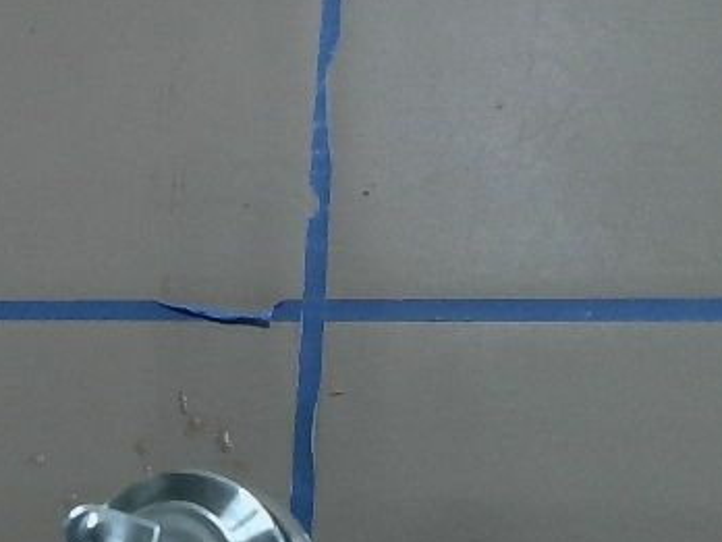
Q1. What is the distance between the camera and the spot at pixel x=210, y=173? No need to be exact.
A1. 449 mm.

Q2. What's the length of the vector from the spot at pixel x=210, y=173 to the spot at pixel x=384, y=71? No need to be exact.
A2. 97 mm.

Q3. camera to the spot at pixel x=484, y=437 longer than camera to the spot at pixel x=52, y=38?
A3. No.

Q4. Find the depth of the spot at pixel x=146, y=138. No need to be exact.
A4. 460 mm.

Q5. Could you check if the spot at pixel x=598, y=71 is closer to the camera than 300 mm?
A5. No.

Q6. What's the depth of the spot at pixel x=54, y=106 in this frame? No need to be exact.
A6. 472 mm.

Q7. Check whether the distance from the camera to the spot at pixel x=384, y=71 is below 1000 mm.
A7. Yes.

